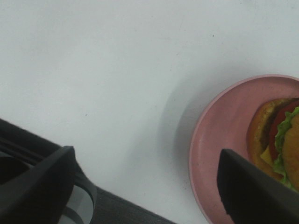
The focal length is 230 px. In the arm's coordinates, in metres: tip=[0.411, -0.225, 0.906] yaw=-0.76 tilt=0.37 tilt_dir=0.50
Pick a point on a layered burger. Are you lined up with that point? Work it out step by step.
Layered burger: at (280, 140)
Where the gripper would land: (130, 128)
Gap right in the picture: about 0.135 m
Gap up in the picture: about -0.003 m
Picture right, in the arm's axes = (cos(yaw), sin(yaw)) = (cos(-0.76), sin(-0.76)) = (0.725, -0.689)
Picture up, in the arm's axes = (-sin(yaw), cos(yaw)) = (0.689, 0.725)
Move = gap right * picture right + gap up * picture up = 0.135 * (0.725, -0.689) + (-0.003) * (0.689, 0.725) = (0.096, -0.095) m
Goal = tip + move = (0.411, -0.225) + (0.096, -0.095) = (0.507, -0.320) m
Distance to move = sqrt(0.096^2 + (-0.095)^2) = 0.135 m
Lined up (within 0.02 m)? 0.135 >= 0.02, so no
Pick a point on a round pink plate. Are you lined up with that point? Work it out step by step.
Round pink plate: at (219, 135)
Where the gripper would land: (130, 128)
Gap right in the picture: about 0.107 m
Gap up in the picture: about -0.008 m
Picture right, in the arm's axes = (cos(yaw), sin(yaw)) = (cos(-0.76), sin(-0.76)) = (0.725, -0.689)
Picture up, in the arm's axes = (-sin(yaw), cos(yaw)) = (0.689, 0.725)
Move = gap right * picture right + gap up * picture up = 0.107 * (0.725, -0.689) + (-0.008) * (0.689, 0.725) = (0.072, -0.080) m
Goal = tip + move = (0.411, -0.225) + (0.072, -0.080) = (0.483, -0.305) m
Distance to move = sqrt(0.072^2 + (-0.080)^2) = 0.108 m
Lined up (within 0.02 m)? 0.108 >= 0.02, so no
